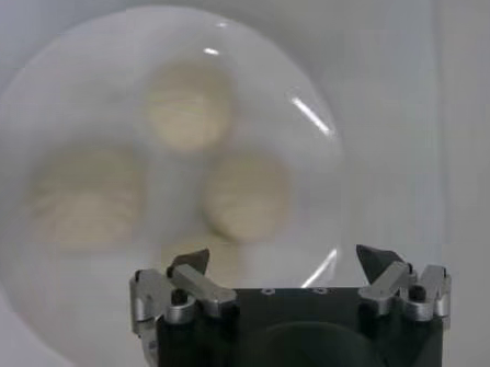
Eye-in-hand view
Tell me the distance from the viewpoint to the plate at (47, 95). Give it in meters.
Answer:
around 0.264 meters
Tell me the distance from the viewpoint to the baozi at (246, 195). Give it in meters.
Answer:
around 0.340 meters
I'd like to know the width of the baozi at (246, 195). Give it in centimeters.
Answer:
around 8.4 centimeters
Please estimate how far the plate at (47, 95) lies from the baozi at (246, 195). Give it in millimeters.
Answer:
around 179 millimeters
